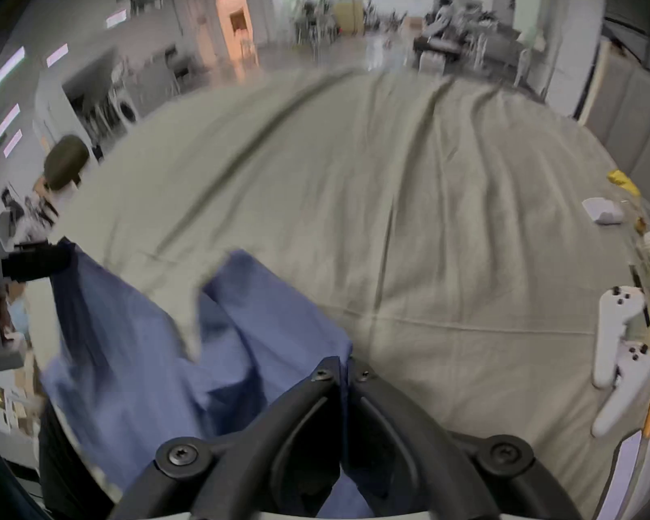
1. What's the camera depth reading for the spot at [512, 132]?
29.6 cm
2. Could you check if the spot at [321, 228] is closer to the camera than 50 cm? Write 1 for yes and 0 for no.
1
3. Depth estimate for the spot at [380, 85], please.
43.6 cm
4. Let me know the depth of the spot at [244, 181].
29.6 cm
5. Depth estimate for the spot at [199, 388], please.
14.9 cm
